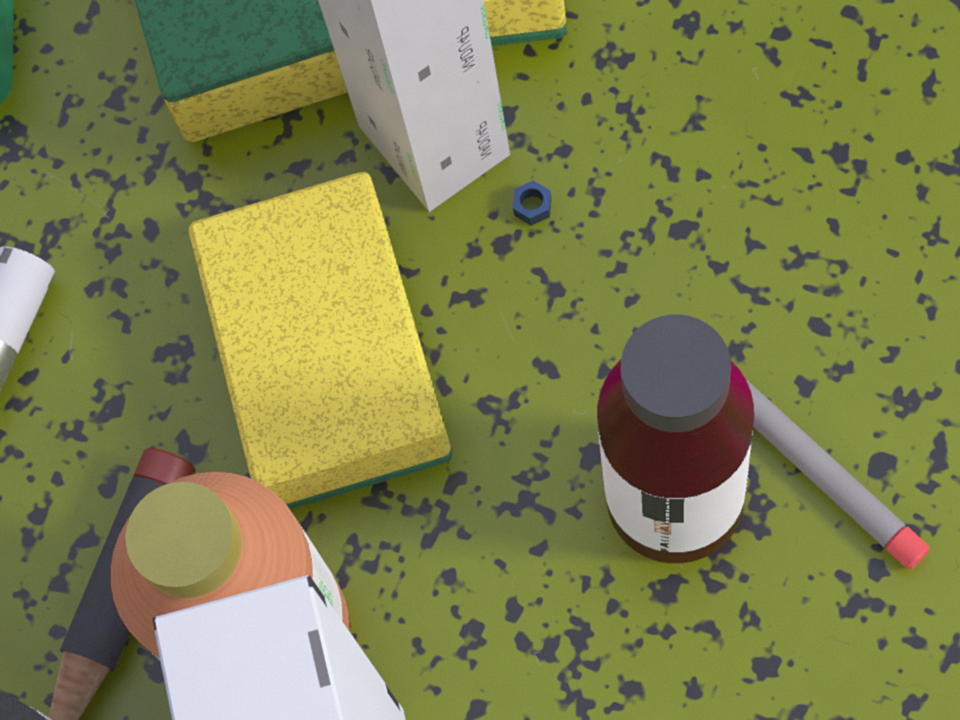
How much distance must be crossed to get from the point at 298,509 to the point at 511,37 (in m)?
0.190

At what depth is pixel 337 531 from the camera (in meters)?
0.661

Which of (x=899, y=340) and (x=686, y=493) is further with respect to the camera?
(x=899, y=340)

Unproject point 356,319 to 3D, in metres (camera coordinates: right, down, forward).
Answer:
(-0.041, -0.013, 0.652)

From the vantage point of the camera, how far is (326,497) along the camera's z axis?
663 mm

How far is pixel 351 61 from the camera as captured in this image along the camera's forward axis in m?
0.647

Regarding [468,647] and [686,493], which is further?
[468,647]

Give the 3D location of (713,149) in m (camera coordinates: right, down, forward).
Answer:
(0.083, -0.075, 0.698)

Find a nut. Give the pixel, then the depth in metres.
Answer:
[532,192], 0.694 metres

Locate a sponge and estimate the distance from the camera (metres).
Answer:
[319,342], 0.650 metres

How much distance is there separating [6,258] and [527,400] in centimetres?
18.9

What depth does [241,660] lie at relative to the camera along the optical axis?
0.466 metres

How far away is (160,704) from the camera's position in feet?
2.117

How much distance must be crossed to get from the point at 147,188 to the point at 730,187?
8.28 inches

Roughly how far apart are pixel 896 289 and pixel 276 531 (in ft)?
0.785

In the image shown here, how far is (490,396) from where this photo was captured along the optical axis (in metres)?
0.673

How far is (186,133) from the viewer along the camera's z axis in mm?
709

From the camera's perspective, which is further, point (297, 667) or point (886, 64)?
point (886, 64)

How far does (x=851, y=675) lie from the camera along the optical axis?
0.628 metres
